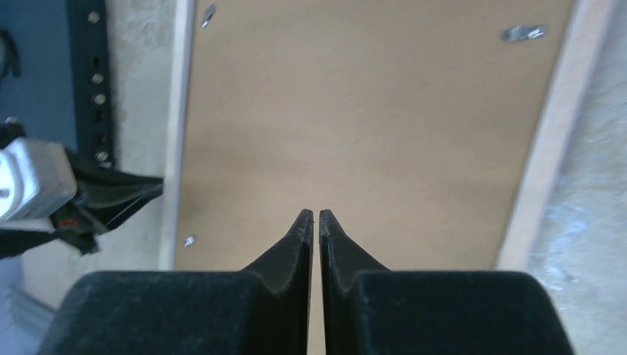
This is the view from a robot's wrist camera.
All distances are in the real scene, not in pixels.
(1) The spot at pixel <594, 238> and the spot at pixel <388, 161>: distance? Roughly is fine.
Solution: Approx. 14 centimeters.
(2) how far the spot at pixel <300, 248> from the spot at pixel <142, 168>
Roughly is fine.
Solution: Approx. 36 centimeters.
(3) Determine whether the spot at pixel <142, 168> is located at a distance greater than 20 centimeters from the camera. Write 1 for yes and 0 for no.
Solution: 1
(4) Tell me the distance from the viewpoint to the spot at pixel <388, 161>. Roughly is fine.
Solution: Approx. 25 centimeters.
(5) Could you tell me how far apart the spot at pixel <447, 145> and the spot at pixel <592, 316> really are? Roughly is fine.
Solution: Approx. 14 centimeters.
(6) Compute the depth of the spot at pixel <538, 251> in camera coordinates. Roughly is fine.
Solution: Approx. 21 centimeters.
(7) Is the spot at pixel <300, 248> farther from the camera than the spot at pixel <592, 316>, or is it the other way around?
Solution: The spot at pixel <592, 316>.
